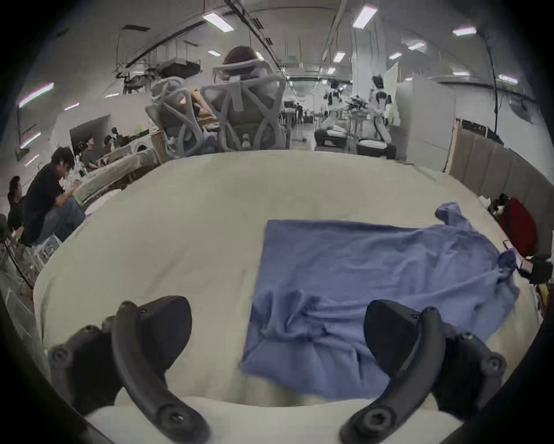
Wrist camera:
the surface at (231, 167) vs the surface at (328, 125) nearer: the surface at (231, 167)
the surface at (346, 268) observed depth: 221mm
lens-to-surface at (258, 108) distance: 822mm
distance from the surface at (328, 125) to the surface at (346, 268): 3705mm
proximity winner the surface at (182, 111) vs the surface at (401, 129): the surface at (182, 111)
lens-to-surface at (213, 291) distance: 197mm
